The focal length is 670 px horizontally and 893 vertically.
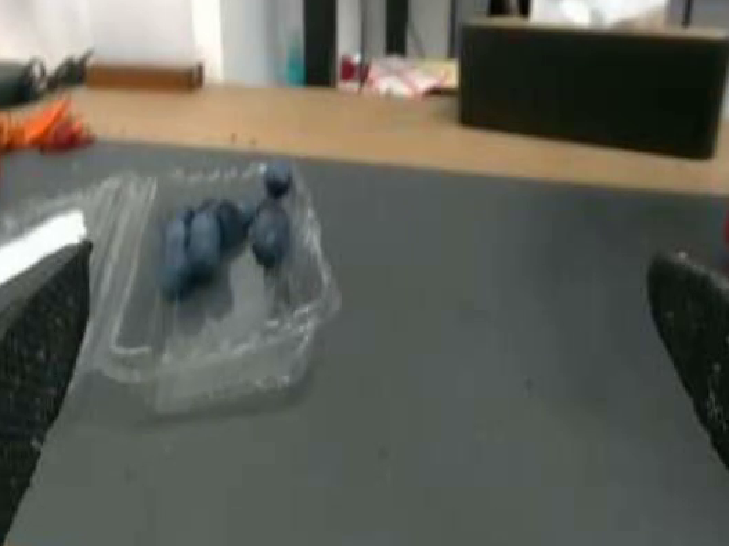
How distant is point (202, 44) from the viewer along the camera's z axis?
0.829 meters

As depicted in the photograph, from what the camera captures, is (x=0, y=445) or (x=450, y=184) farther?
(x=450, y=184)

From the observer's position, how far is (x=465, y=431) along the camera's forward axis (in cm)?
27.7

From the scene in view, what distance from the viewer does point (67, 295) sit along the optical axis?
103 millimetres

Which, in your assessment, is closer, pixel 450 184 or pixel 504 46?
pixel 450 184

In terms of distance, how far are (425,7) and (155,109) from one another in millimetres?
1219

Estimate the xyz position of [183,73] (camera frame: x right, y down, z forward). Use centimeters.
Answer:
(-22.5, -18.4, 80.2)

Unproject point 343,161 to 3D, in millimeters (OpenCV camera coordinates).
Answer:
(-19, -72, 571)

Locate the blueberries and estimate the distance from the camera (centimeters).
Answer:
(210, 235), 38.8 centimeters

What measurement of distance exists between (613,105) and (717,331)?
53.0cm

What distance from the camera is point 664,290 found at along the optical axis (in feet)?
0.400

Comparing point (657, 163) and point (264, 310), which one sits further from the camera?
point (657, 163)

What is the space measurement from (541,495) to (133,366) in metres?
0.177

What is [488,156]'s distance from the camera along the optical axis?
583 millimetres

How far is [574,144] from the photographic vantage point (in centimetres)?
62.2

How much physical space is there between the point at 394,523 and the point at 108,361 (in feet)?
0.498

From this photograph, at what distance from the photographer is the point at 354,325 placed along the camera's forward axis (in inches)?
13.55

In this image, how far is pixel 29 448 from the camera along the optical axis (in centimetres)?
9.1
